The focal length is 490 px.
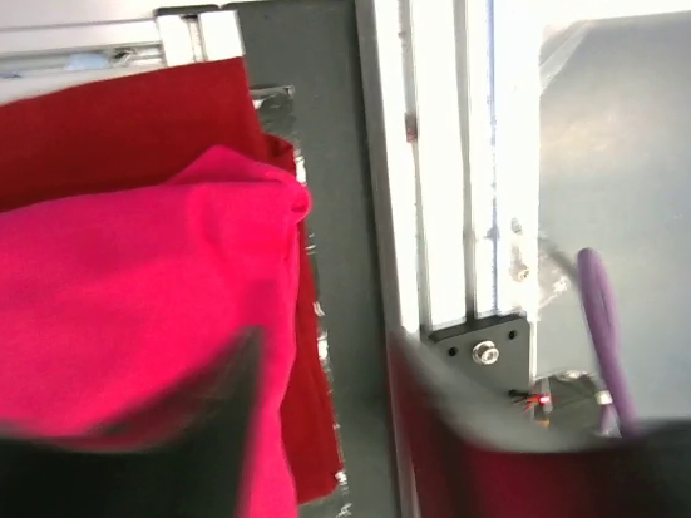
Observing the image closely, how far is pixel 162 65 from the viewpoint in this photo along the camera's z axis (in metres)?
0.219

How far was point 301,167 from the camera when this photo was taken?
9.61 inches

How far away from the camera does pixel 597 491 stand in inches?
1.69

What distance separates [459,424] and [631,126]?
0.285 meters

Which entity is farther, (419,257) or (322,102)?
(419,257)

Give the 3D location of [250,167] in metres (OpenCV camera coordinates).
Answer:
(-0.038, -0.037, 0.198)

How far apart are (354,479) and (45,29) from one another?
0.278m

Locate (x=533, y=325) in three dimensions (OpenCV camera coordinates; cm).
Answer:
(11.4, 4.0, 29.9)

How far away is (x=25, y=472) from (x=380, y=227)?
0.235 meters

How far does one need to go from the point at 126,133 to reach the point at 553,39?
0.722 feet

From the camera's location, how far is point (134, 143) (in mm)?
190

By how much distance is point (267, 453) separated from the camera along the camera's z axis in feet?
0.747

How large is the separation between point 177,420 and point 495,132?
23.3cm

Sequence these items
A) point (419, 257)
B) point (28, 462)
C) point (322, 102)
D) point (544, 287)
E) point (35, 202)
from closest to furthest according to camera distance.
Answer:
point (28, 462), point (35, 202), point (322, 102), point (419, 257), point (544, 287)

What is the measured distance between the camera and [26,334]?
7.44 inches

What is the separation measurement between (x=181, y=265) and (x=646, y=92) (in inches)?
11.05

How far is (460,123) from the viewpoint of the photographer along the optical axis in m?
0.256

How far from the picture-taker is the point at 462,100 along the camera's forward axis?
0.830 feet

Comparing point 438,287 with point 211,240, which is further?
point 438,287

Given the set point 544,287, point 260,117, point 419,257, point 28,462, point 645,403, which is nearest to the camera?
point 28,462

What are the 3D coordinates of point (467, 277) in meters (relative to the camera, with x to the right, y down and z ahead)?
(0.069, 0.011, 0.282)

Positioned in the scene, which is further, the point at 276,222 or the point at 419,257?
the point at 419,257

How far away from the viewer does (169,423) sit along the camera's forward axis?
7.8cm
